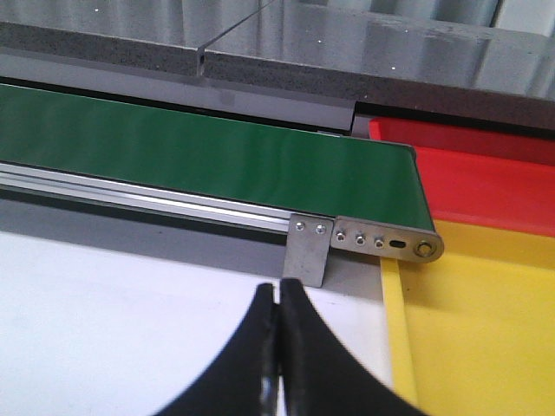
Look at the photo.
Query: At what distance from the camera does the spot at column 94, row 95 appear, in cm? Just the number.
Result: 66.2
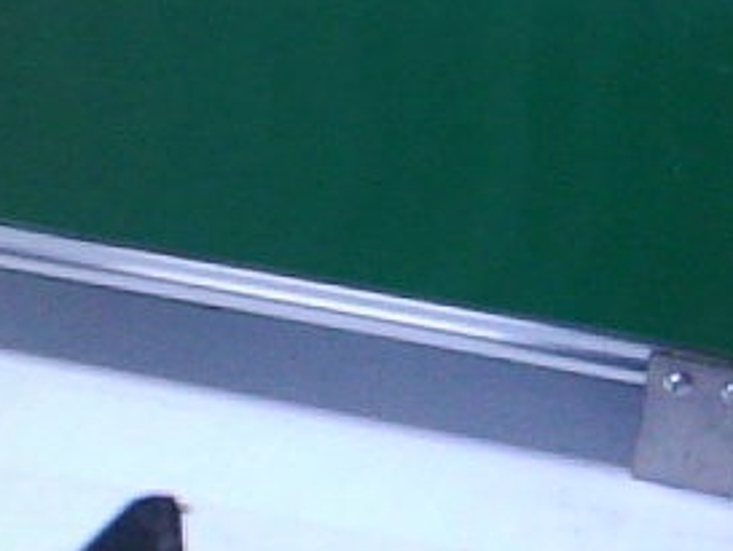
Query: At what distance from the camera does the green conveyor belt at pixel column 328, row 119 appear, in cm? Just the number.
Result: 40.6
